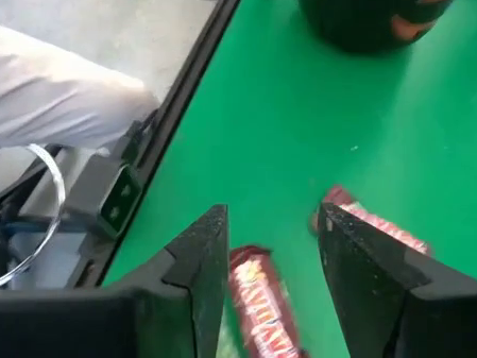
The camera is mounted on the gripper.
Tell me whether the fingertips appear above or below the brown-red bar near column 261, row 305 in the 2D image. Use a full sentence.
In the 2D image, the fingertips are above the brown-red bar near column 261, row 305.
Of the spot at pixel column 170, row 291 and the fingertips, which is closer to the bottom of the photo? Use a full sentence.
The spot at pixel column 170, row 291 is nearer the bottom of the photo than the fingertips.
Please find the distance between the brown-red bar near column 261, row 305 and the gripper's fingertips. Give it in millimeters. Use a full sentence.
The straight-line distance between the gripper tips and the brown-red bar near column 261, row 305 is 135 mm.
